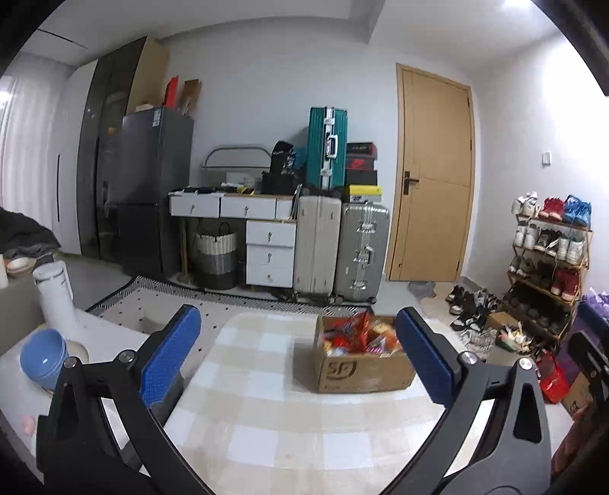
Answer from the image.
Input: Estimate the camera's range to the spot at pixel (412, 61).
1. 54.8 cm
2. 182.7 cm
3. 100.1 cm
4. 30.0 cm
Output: 2
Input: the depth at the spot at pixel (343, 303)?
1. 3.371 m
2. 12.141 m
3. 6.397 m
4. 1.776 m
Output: 4
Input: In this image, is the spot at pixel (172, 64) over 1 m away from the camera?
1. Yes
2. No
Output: 1
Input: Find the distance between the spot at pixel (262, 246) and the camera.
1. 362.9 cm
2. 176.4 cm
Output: 2
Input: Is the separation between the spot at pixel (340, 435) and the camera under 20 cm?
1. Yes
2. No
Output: 2
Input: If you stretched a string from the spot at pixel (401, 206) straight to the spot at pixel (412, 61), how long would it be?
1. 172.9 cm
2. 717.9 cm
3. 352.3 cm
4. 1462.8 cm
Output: 1
